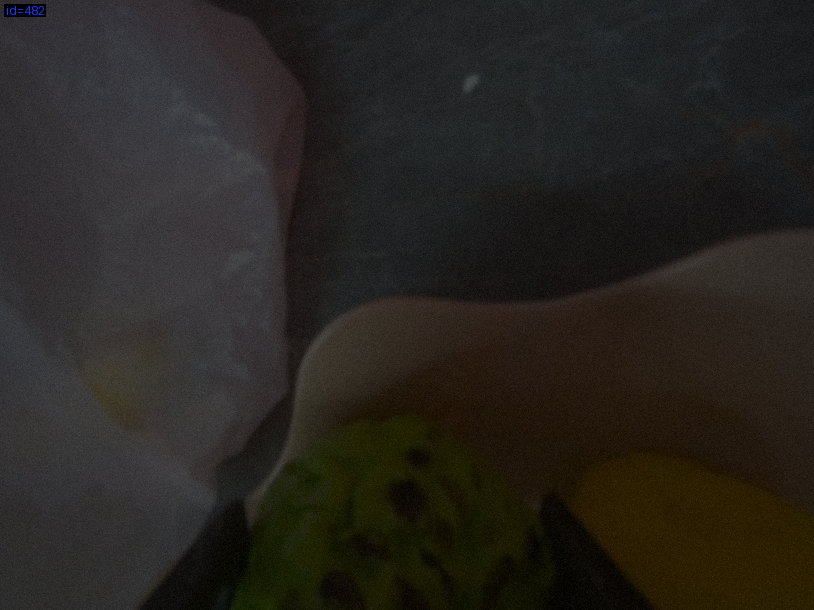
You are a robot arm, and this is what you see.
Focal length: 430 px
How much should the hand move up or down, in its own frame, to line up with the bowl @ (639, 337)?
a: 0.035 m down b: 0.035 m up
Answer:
b
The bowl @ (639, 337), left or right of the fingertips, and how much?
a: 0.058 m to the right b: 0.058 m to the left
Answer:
a
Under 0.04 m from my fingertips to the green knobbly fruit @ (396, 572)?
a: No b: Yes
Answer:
b
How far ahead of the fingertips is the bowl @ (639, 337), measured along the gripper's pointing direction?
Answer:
0.018 m
